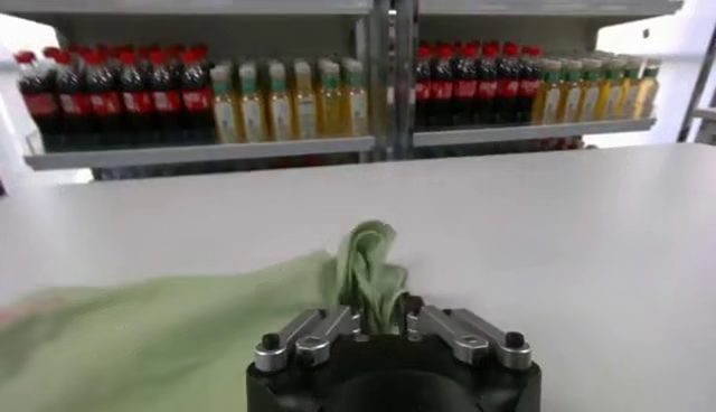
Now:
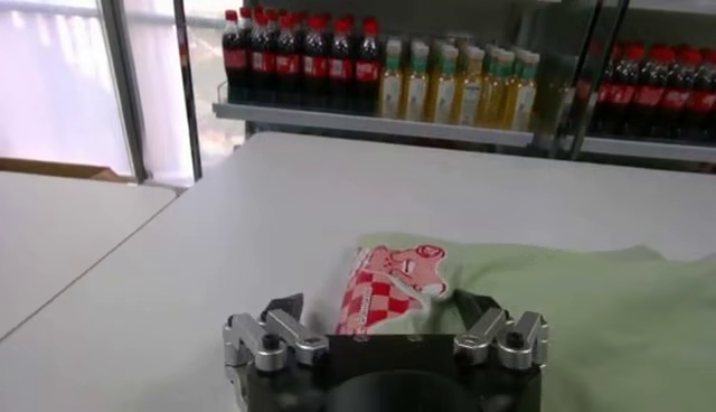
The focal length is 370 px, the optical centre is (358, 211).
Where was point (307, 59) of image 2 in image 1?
[126, 96]
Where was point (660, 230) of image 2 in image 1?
[401, 221]
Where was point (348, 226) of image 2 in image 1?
[47, 287]
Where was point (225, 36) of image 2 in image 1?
[21, 81]
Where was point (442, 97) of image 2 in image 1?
[279, 115]
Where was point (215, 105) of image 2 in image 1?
[28, 158]
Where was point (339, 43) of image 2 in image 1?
[158, 74]
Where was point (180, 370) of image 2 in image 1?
out of view
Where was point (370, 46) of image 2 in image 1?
[193, 74]
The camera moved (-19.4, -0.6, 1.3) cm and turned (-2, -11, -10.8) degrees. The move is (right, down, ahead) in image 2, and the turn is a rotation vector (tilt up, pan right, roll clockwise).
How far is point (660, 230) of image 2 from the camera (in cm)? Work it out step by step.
In image 1: (401, 221)
Lens distortion: small
Corrected for the turn = (401, 221) rotated by (2, 11, 10.8) degrees = (474, 223)
Shift in x = 474 - 660 = -186 px
Pixels from centre = 474 - 358 = 116 px
Depth = (focal length * move right - pixels from centre * move ahead) / shift = (370 * (-19.4) - 116 * 1.3) / (-186) = (-7178 - 150.8) / (-186) = -7328.8 / (-186) = 39.4 cm
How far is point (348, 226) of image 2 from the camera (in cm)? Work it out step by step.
In image 1: (47, 287)
Lens distortion: small
Corrected for the turn = (47, 287) rotated by (2, 11, 10.8) degrees = (147, 219)
Shift in x = 147 - 348 = -201 px
Pixels from centre = 147 - 358 = -211 px
Depth = (focal length * move right - pixels from centre * move ahead) / shift = (370 * (-19.4) - (-211) * 1.3) / (-201) = (-7178 - (-274.3)) / (-201) = -6903.7 / (-201) = 34.3 cm
